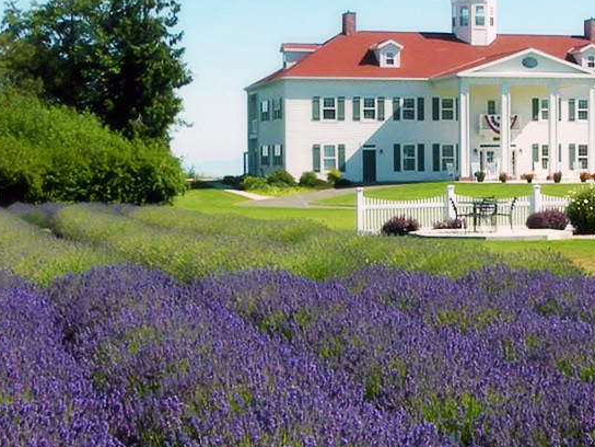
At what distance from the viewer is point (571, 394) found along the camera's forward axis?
479 centimetres

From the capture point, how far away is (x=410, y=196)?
4605 centimetres

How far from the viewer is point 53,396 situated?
5.18 m

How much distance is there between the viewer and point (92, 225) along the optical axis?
2119 cm

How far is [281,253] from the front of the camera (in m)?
12.3

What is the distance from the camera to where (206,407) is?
488cm

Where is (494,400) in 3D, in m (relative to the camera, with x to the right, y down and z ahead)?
(0.76, 0.68, 4.79)

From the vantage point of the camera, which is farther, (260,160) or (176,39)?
(260,160)

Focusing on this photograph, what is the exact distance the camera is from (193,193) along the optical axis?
5311 centimetres

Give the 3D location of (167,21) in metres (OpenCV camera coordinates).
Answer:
(-5.79, -9.15, 58.18)

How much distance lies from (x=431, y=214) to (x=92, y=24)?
3791 cm

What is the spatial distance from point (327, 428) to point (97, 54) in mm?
56567

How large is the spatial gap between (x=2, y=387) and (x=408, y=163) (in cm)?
6127

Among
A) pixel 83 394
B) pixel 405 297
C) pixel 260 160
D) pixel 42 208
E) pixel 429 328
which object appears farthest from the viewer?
pixel 260 160

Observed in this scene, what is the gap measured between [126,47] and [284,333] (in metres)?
51.9

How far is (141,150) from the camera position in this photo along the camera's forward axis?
1438 inches

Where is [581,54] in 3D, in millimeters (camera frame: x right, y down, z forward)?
(15354, -9174, 66822)

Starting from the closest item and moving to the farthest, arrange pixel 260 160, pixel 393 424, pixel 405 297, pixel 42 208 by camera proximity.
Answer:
pixel 393 424 < pixel 405 297 < pixel 42 208 < pixel 260 160

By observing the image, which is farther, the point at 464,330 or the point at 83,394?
the point at 464,330

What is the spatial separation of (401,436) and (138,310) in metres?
3.88

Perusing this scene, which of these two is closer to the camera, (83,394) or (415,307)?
(83,394)

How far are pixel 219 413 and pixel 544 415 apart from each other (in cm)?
119

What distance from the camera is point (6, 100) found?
5456cm
